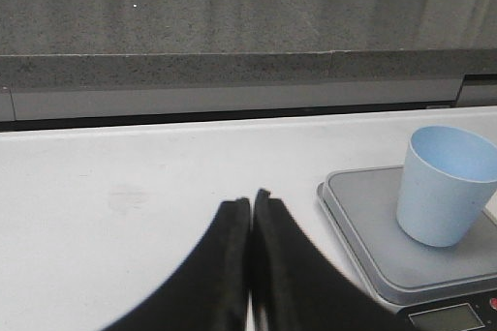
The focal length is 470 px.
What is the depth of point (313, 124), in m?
0.623
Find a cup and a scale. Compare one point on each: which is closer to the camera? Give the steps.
Cup: pixel (449, 186), depth: about 36.0 cm
Scale: pixel (373, 224), depth: about 42.6 cm
Compare the depths: 36.0 < 42.6
Closer to the camera: cup
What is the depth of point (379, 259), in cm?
39.2
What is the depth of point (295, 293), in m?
0.075
